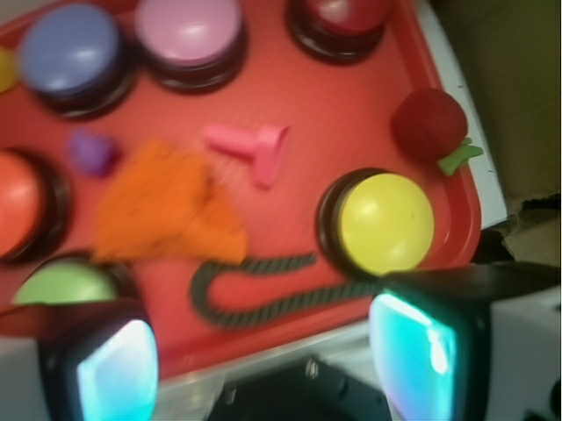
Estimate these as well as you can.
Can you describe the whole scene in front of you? I'm looking down at a red tray with round, dark-based buttons in colours such as blue, pink, red, yellow and green around its edges. Between them lie an orange cloth, a pink T-shaped plastic piece, a small purple object and a dark cord, with a red ball-like object with a green end at the right. My gripper's fingers, with glowing bluish pads, are visible along the bottom.
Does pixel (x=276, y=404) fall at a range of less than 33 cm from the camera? Yep
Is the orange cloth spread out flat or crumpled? The orange cloth is crumpled.
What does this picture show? It shows a red tray seen from above, holding several colourful round buttons and a few small objects, with gripper fingers at the bottom edge.
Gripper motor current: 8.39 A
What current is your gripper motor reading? 8.39 A
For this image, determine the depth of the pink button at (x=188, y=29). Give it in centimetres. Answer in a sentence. In this image, the depth of the pink button at (x=188, y=29) is roughly 20.1 cm.
